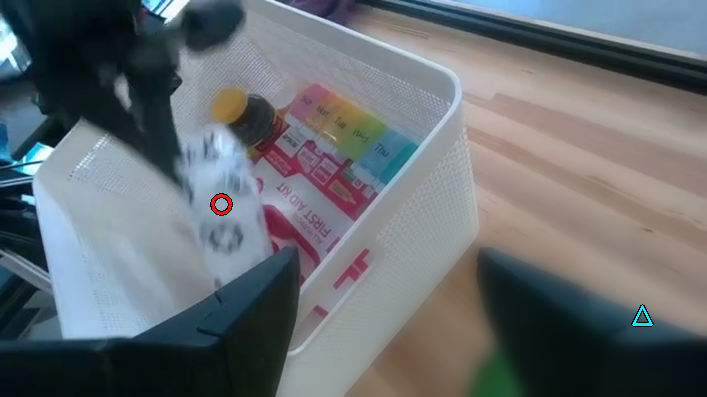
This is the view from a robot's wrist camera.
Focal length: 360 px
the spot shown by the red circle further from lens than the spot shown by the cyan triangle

Yes

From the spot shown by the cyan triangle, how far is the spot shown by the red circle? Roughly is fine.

10 in

